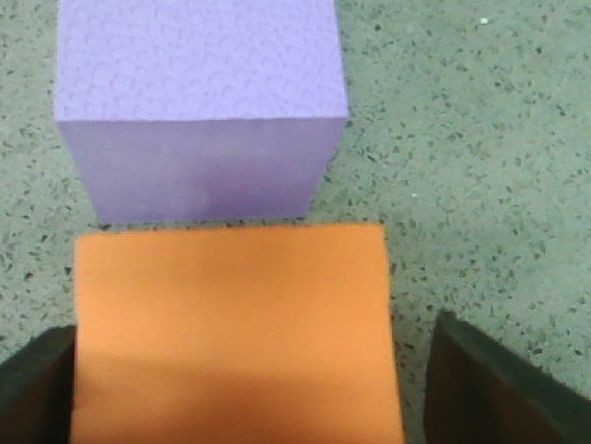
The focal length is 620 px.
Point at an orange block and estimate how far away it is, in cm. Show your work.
Pixel: (237, 415)
Endpoints: (76, 387), (396, 387)
Size in the image = 396 - 76 = 320 px
True size ≈ 5.6 cm
Depth = focal length * true size / size in the image = 620 * 5.6 / 320 = 10.8 cm
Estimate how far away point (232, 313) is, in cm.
11.2
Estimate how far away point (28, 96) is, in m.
0.192
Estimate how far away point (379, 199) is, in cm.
18.8
